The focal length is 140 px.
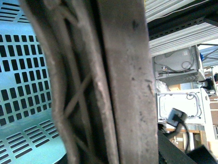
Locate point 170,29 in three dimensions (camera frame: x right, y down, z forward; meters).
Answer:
(0.309, -0.269, 0.681)

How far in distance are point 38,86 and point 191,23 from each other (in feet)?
2.28

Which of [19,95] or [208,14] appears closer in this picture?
[19,95]

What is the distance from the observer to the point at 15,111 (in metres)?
0.29

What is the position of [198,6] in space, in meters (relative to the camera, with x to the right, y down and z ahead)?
(0.384, -0.331, 0.580)

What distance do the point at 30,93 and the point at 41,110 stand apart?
51mm

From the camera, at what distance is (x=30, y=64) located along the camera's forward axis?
0.982ft

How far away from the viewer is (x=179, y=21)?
0.64 meters

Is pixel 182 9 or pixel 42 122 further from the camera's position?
pixel 182 9

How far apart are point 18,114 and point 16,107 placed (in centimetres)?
1.7

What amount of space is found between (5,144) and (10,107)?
0.07 m

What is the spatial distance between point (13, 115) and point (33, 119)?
1.66 inches

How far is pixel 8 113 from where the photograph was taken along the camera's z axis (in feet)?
0.91

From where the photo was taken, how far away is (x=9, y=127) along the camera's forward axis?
27.9 centimetres

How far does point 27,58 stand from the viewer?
29.2 centimetres

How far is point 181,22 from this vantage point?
0.64m

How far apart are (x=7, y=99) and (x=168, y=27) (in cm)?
71.7

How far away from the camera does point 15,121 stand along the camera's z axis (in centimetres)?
28.8

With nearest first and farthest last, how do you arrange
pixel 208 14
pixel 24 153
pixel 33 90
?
1. pixel 24 153
2. pixel 33 90
3. pixel 208 14

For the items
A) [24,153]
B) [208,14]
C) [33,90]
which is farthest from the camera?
[208,14]

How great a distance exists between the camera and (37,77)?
31.6cm

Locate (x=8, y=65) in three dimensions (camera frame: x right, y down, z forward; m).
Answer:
(-0.200, -0.037, 0.268)

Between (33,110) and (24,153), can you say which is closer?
(24,153)
